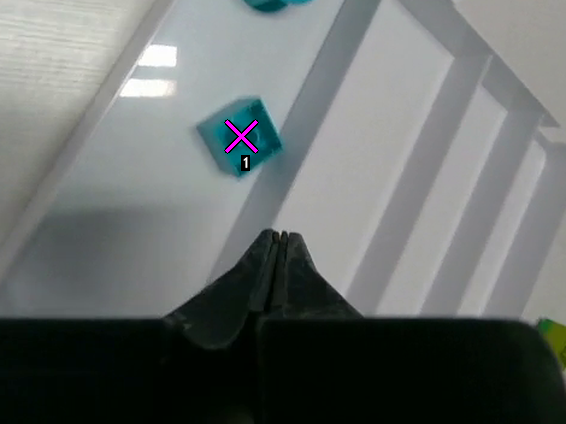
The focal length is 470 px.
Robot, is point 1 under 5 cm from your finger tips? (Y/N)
N
